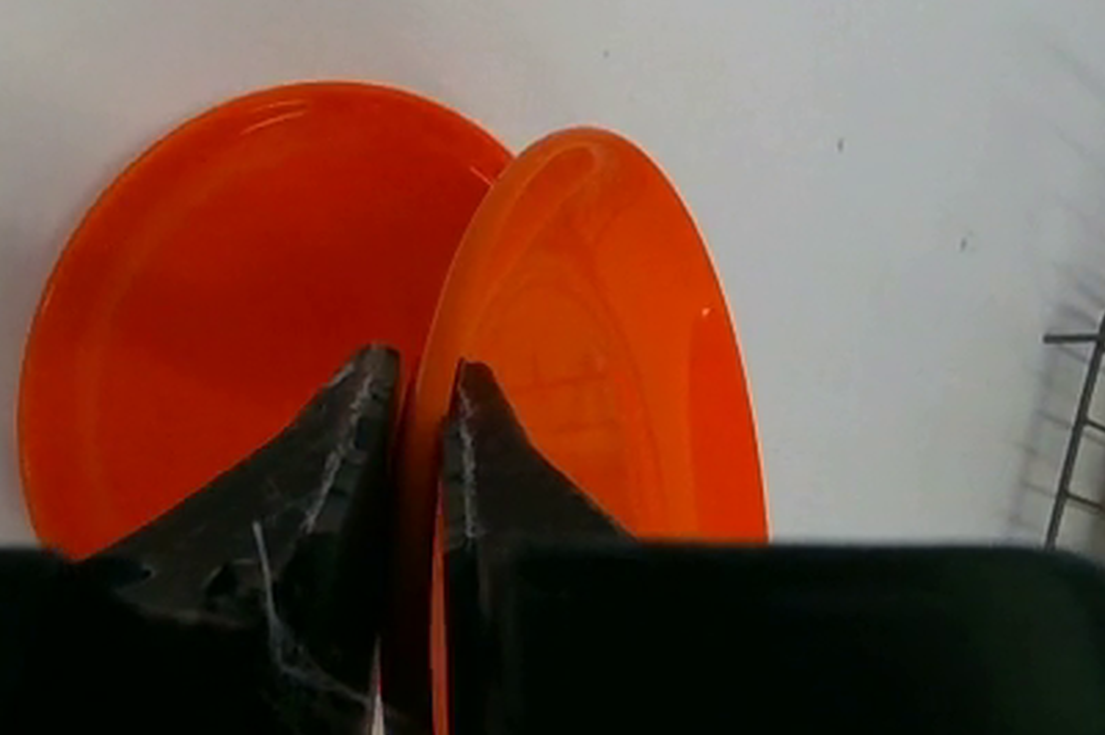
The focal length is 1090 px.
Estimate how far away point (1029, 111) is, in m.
0.431
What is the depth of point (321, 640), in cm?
8.6
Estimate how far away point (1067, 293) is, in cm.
45.1
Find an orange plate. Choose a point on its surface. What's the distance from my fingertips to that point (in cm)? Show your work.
Where the fingertips would meet: at (416, 381), depth ~ 14.9 cm
Orange plate: at (279, 238), depth ~ 25.5 cm
Ahead = object depth - fingertip depth = 25.5 - 14.9 = 10.6 cm
Right of the fingertips ~ -3.6 cm
Down from the fingertips ~ -2.2 cm
Distance = sqrt(ahead**2 + right**2 + down**2) = sqrt(10.6**2 + (-3.6)**2 + (-2.2)**2) = 11.4 cm
